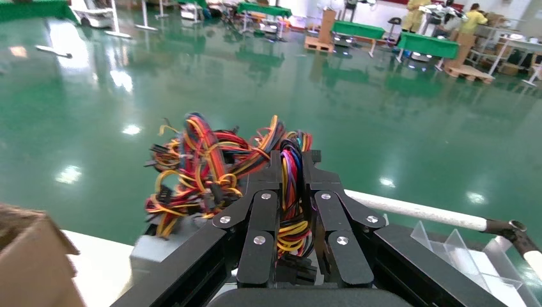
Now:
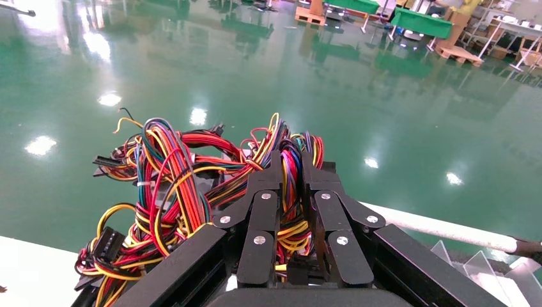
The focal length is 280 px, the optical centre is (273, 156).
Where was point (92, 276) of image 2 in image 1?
[155, 213]
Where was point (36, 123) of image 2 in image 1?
[72, 149]
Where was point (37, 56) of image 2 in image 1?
[72, 92]
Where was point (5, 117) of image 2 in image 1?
[47, 145]
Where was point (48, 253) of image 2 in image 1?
[97, 242]
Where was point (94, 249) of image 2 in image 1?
[155, 197]
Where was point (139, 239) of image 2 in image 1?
[183, 190]
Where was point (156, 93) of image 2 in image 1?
[177, 119]
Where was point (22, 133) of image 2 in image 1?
[60, 159]
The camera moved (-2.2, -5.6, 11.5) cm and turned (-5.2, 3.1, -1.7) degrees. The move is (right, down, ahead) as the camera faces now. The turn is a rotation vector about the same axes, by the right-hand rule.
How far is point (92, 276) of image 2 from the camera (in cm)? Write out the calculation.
In image 1: (155, 213)
Lens distortion: small
Corrected for the turn = (155, 213) rotated by (5.2, -3.1, 1.7) degrees = (137, 184)
Disparity in y = 184 - 276 = -92 px
Pixels from centre = 184 - 156 = 28 px
Depth = (focal length * move down - pixels from centre * move ahead) / disparity = (280 * (-5.6) - 28 * 11.5) / (-92) = (-1568 - 322) / (-92) = -1890 / (-92) = 20.5 cm
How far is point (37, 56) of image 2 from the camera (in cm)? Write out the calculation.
In image 1: (72, 92)
Lens distortion: small
Corrected for the turn = (72, 92) rotated by (5.2, -3.1, 1.7) degrees = (45, 55)
Disparity in x = 45 - 37 = 8 px, too small to triangulate
Depth: about 236.3 cm
